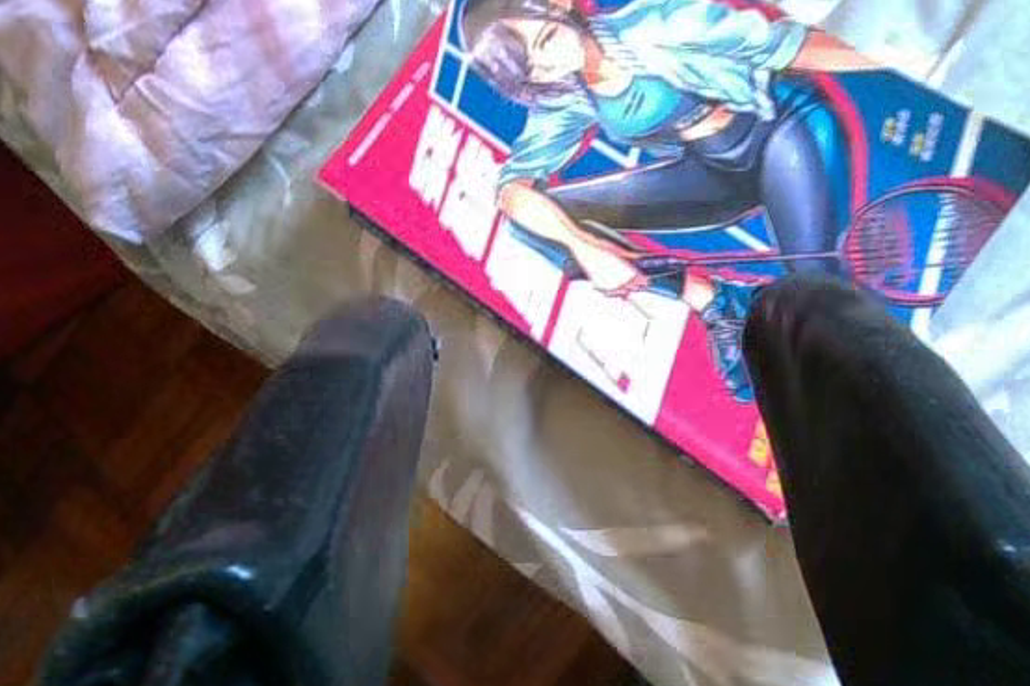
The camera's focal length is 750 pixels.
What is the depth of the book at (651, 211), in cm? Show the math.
Real size ≈ 14.1 cm
Opposite edges: (549, 353), (791, 21)
Size in pixels = √((791 - 549)² + (353 - 21)²) = 411 px
Depth = focal length × real size / size in pixels = 750 × 14.1 / 411 = 25.7 cm
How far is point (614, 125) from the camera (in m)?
0.26
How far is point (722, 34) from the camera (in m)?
0.26
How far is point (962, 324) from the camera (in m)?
0.24
